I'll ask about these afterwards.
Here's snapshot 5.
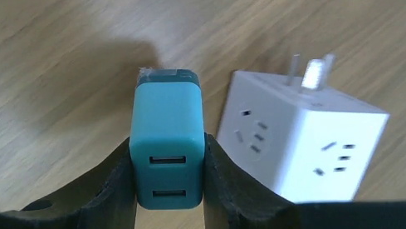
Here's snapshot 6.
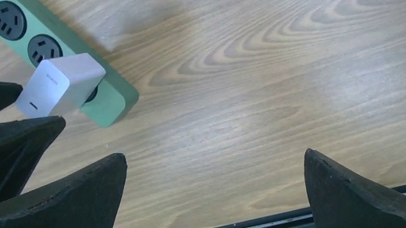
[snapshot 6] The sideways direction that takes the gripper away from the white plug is right.
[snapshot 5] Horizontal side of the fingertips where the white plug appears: right
